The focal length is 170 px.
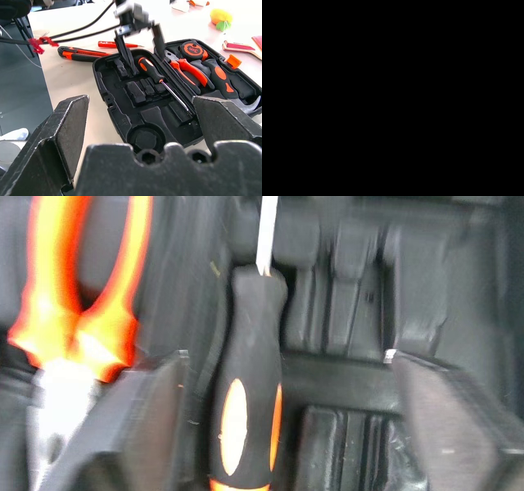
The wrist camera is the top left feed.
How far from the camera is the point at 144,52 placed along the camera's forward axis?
0.385m

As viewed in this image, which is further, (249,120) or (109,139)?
(109,139)

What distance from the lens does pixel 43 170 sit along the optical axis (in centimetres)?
5.8

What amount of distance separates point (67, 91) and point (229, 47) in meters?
0.410

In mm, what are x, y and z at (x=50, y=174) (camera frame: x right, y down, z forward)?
(-29, 27, 60)

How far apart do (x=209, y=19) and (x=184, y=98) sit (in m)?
0.407

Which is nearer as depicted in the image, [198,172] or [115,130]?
[198,172]

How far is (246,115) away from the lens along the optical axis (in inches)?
2.65

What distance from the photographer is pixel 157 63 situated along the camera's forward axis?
0.364m

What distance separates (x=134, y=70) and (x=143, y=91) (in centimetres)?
5.9

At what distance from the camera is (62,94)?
326mm

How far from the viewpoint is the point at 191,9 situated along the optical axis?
0.612 metres

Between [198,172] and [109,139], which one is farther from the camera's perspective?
[109,139]

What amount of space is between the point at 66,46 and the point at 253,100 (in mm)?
417

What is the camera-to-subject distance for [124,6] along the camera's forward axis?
260mm

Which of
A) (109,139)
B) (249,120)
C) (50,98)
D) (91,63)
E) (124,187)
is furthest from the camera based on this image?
(91,63)

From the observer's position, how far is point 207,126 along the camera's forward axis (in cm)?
8.7

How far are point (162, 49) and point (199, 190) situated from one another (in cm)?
30.2

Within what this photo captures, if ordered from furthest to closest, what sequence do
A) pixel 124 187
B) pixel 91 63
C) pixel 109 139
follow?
pixel 91 63
pixel 109 139
pixel 124 187

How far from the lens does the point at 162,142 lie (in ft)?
0.828

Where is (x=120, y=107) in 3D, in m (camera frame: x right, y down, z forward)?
(-0.018, 0.016, 0.292)

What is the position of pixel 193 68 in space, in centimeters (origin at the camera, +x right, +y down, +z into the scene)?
(13.0, -6.0, 35.2)

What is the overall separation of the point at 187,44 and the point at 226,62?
9.5 cm
